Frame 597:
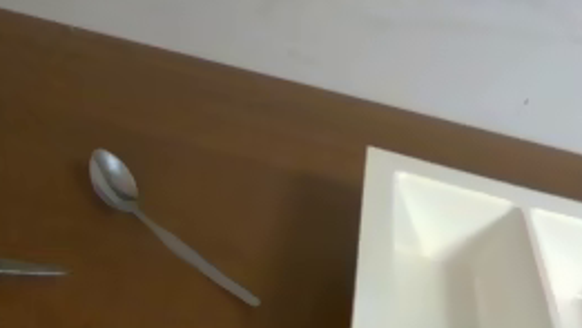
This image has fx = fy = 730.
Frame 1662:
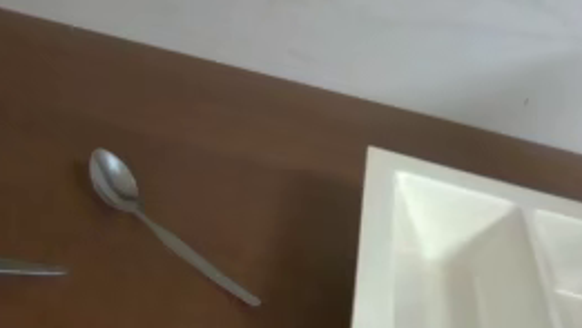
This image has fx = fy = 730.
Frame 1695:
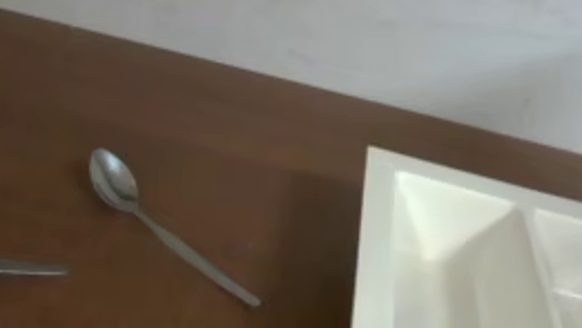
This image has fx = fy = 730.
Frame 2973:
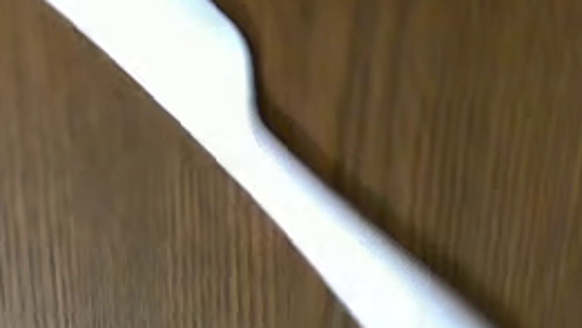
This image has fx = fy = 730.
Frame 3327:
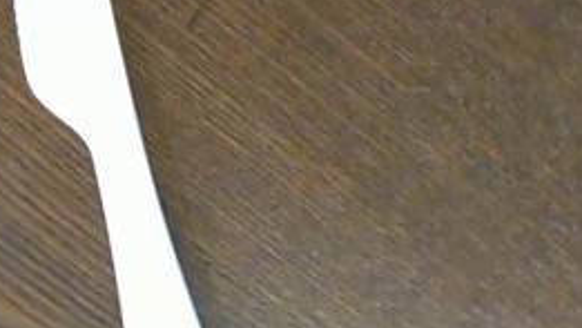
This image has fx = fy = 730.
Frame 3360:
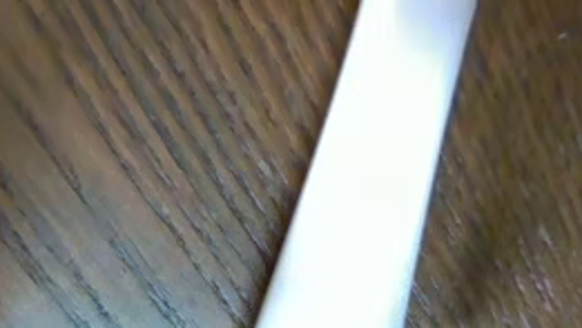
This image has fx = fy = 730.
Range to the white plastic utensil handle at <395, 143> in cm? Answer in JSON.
{"answer_cm": 9.3}
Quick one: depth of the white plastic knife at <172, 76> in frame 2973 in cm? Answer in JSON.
{"answer_cm": 15.0}
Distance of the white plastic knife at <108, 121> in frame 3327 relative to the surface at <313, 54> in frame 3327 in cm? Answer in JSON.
{"answer_cm": 5.2}
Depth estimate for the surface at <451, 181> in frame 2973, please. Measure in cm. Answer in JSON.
{"answer_cm": 17.0}
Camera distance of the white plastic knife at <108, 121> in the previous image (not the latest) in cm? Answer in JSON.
{"answer_cm": 16.8}
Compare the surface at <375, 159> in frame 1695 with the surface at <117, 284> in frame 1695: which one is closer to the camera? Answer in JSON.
{"answer": "surface at <117, 284> in frame 1695"}
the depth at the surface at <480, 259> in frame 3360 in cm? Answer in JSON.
{"answer_cm": 10.4}
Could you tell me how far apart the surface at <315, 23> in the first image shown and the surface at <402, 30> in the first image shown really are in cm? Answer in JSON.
{"answer_cm": 7.0}
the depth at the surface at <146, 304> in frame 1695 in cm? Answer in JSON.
{"answer_cm": 35.7}
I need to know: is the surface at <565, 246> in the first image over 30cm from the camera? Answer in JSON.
{"answer": true}
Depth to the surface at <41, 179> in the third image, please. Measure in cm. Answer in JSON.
{"answer_cm": 42.5}
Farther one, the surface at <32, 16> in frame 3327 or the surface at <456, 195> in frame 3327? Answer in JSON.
{"answer": "surface at <456, 195> in frame 3327"}
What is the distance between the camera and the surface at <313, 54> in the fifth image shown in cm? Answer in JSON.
{"answer_cm": 17.7}
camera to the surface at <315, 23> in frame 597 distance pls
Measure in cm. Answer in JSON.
{"answer_cm": 59.9}
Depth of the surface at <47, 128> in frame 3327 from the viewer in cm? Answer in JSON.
{"answer_cm": 16.5}
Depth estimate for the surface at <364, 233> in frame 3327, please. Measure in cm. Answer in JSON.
{"answer_cm": 18.5}
